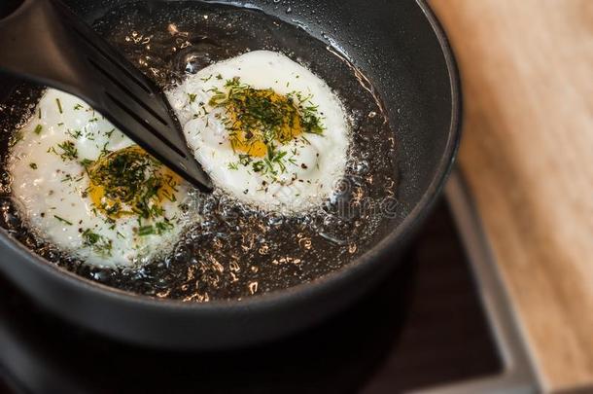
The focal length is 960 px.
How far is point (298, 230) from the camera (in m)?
0.471
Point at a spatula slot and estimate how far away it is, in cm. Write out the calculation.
Position in the image: (126, 90)
Endpoints: (87, 58), (168, 125)
Span in the image = sqrt((168 - 87)^2 + (125 - 58)^2) = 105 px
True span ≈ 4.9 cm
Distance from the camera = focal length * true span / span in the image = 960 * 4.9 / 105 = 44.8 cm
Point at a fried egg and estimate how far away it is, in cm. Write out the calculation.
Position in the image: (93, 186)
Endpoints: (23, 127), (169, 246)
Span in the image = sqrt((169 - 23)^2 + (246 - 127)^2) = 188 px
True span ≈ 9.0 cm
Distance from the camera = focal length * true span / span in the image = 960 * 9.0 / 188 = 46.0 cm
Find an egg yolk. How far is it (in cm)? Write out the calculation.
Position in the image: (130, 184)
Endpoints: (90, 181), (176, 187)
Span in the image = sqrt((176 - 90)^2 + (187 - 181)^2) = 86 px
True span ≈ 4.1 cm
Distance from the camera = focal length * true span / span in the image = 960 * 4.1 / 86 = 45.8 cm
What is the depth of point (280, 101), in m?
0.498
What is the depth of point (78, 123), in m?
0.479
